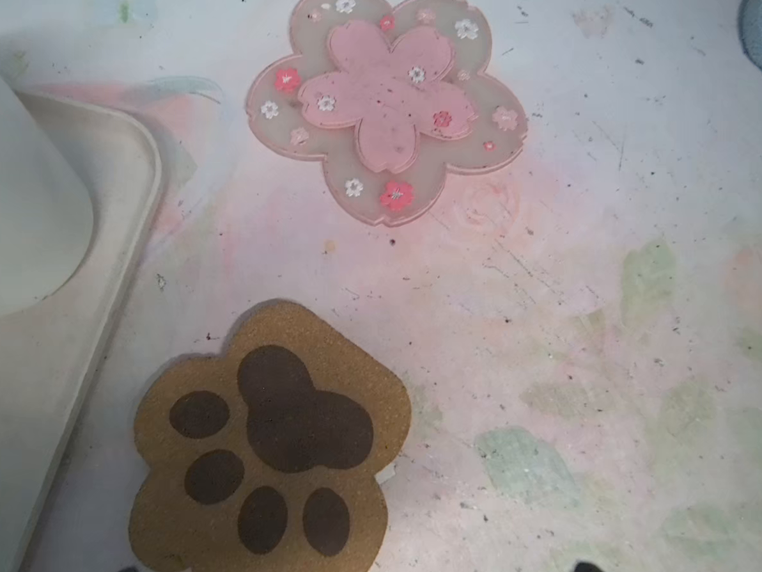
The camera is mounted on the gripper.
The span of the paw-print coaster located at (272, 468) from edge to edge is 120 mm.
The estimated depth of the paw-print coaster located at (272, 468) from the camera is 188 mm.
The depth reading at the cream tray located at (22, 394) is 188 mm.
